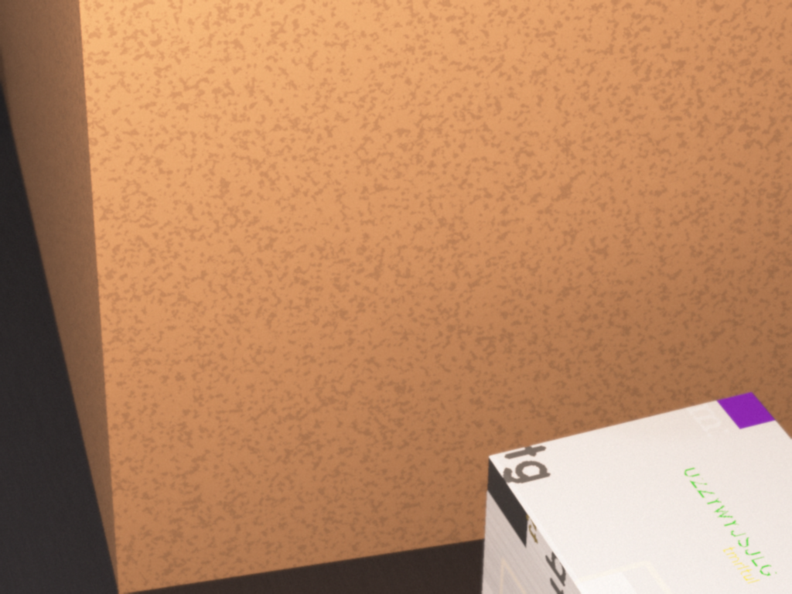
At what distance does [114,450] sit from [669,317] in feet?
0.457

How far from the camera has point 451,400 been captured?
605 millimetres

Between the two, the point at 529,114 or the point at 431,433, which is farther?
the point at 431,433

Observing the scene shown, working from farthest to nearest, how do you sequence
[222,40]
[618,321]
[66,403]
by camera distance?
[66,403] > [618,321] > [222,40]

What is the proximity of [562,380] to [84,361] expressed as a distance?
0.399 feet

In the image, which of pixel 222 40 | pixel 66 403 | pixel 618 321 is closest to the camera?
pixel 222 40

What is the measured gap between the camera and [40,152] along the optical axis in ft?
2.247

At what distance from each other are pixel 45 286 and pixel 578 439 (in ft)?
0.726

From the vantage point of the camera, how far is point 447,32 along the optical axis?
21.44 inches

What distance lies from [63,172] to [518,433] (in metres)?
0.131

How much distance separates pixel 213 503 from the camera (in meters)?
0.606

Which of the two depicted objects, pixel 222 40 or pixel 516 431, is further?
pixel 516 431

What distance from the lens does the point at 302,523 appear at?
616 millimetres

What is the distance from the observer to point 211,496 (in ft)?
1.981

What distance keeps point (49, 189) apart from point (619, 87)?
0.182 m

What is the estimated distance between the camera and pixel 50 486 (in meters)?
0.648

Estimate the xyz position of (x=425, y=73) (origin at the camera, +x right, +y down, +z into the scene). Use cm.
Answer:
(0.6, -5.0, 54.9)

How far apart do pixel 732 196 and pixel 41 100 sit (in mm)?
190

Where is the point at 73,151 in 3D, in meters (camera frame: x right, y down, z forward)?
(-0.076, -0.034, 0.579)

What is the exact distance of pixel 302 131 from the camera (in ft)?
1.805

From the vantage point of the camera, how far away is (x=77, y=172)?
576 millimetres

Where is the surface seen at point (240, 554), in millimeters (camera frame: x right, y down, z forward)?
(-39, 64, 617)
